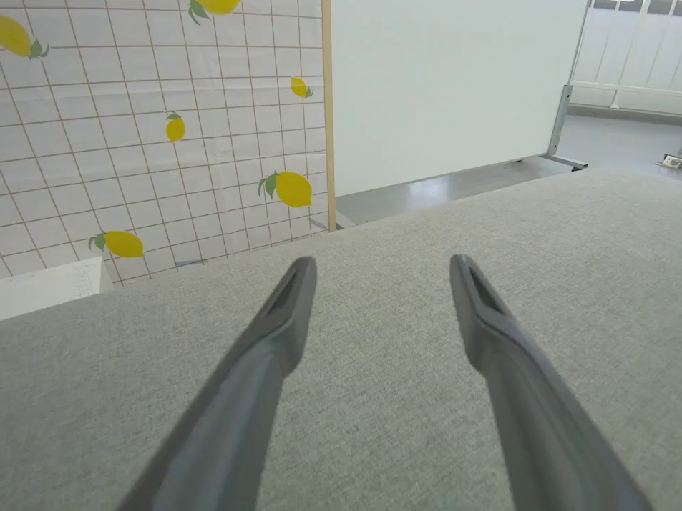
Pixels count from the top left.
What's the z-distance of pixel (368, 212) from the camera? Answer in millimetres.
About 1124 millimetres.
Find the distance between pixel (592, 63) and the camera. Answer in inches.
About 98.9 inches.
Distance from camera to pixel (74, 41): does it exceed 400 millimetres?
Yes.
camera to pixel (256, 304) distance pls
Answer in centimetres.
About 21.6 centimetres.
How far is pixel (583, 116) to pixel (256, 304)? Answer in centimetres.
About 340.6 centimetres.
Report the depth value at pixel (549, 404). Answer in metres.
About 0.068 metres.
